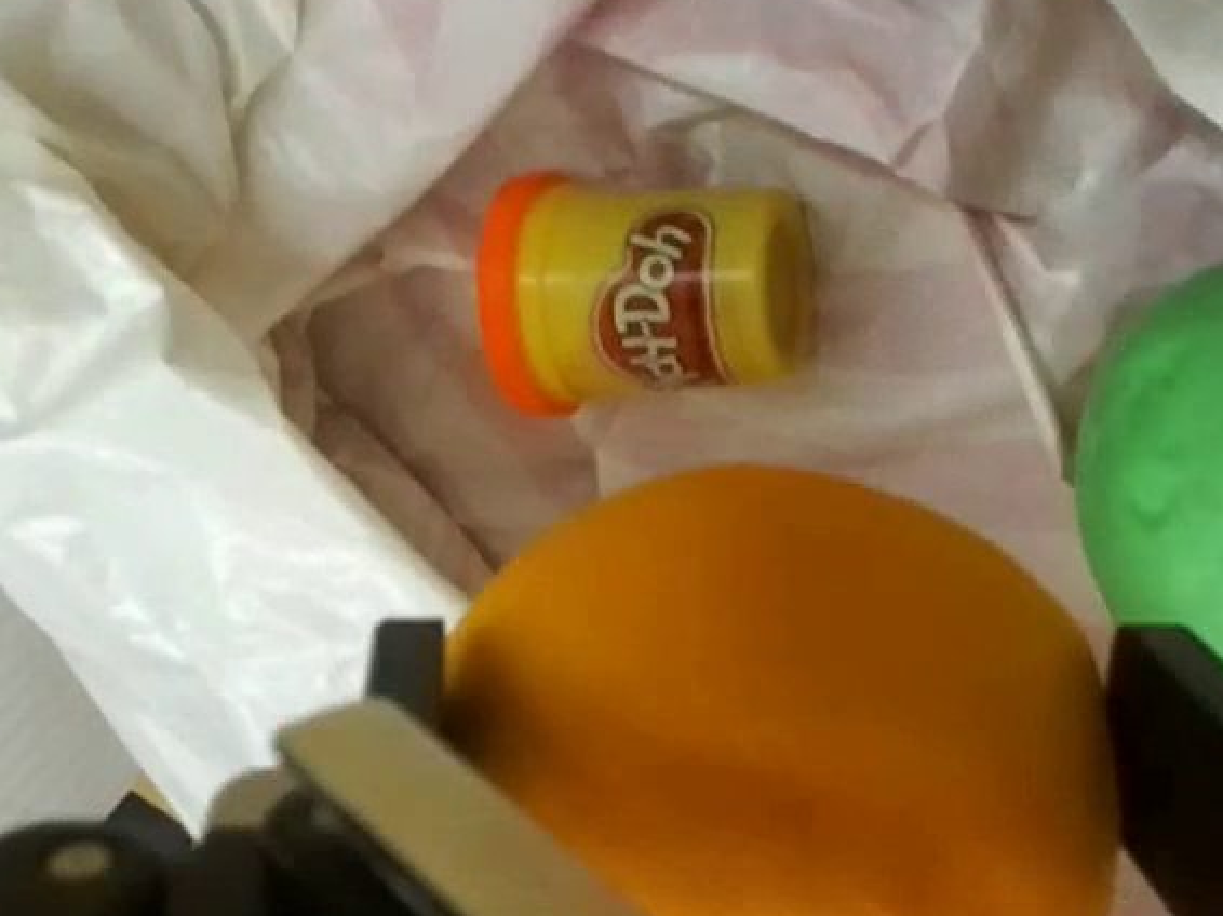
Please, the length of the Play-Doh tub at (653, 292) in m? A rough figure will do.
0.06 m
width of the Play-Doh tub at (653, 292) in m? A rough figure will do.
0.04 m
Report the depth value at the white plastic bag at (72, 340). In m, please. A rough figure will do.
0.24 m
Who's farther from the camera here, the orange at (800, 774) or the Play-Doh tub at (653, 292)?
the Play-Doh tub
